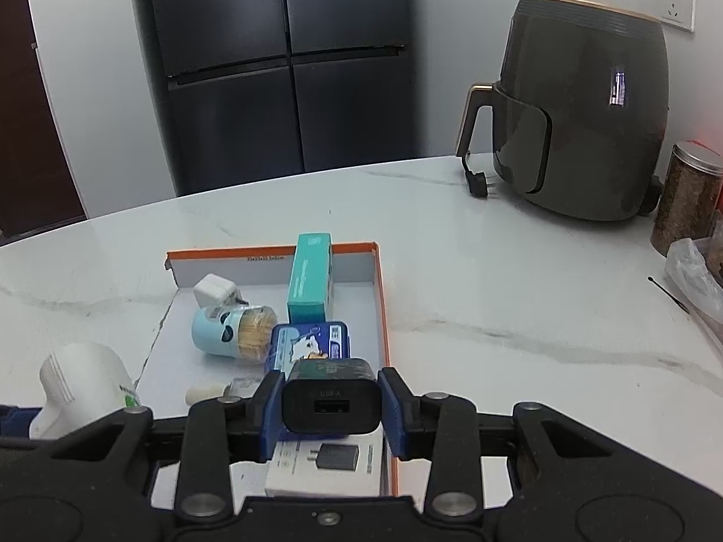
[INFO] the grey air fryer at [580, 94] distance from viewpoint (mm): 426
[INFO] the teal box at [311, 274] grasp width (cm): 3.4
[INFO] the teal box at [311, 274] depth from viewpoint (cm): 36.3
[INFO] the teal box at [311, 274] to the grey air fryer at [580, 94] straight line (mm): 395
